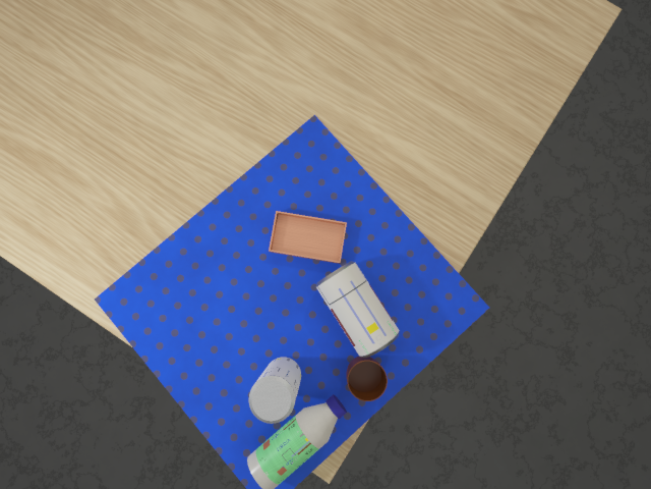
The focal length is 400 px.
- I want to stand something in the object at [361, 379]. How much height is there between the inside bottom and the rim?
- About 1.6 inches
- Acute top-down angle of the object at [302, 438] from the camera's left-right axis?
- About 40°
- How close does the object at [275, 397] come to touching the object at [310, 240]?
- About 5.8 inches
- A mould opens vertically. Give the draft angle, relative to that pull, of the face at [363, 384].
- About 90°
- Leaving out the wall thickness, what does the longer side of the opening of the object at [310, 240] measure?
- About 4.0 inches
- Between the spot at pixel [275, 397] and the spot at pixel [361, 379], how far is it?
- About 6.6 inches
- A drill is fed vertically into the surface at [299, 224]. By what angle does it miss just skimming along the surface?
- About 89°
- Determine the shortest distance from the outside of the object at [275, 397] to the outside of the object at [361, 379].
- About 2.5 inches
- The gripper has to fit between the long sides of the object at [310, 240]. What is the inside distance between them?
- About 2.2 inches
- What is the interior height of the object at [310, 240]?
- About 0.6 inches
